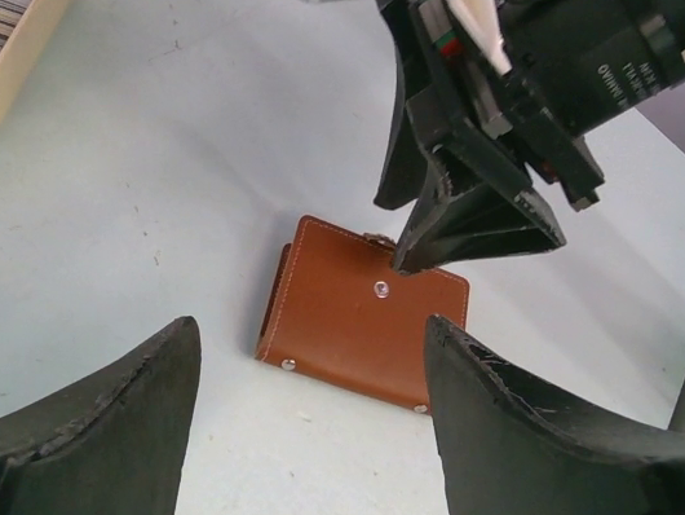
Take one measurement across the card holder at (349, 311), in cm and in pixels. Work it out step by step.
Real size ≈ 8.2 cm
Edge pixels: (342, 386), (388, 243)
Size in the image = √((388 - 342)² + (386 - 243)²) = 150 px
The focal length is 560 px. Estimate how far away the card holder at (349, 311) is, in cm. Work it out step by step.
Depth = focal length · real size / size in the image = 560 · 8.2 / 150 = 30.6 cm
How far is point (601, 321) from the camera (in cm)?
37.8
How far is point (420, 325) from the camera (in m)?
0.293
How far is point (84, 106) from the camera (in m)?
0.305
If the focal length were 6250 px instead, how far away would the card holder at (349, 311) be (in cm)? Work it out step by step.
Depth = focal length · real size / size in the image = 6250 · 8.2 / 150 = 341.7 cm
